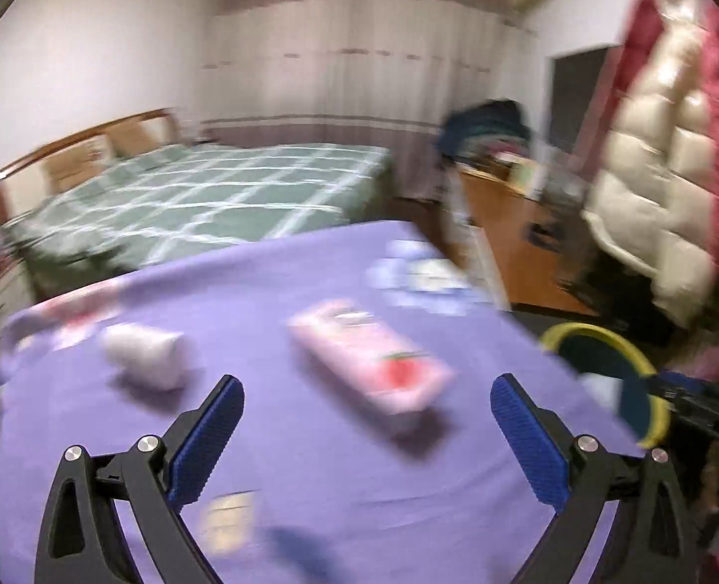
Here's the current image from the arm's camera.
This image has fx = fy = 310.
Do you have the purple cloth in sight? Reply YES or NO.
YES
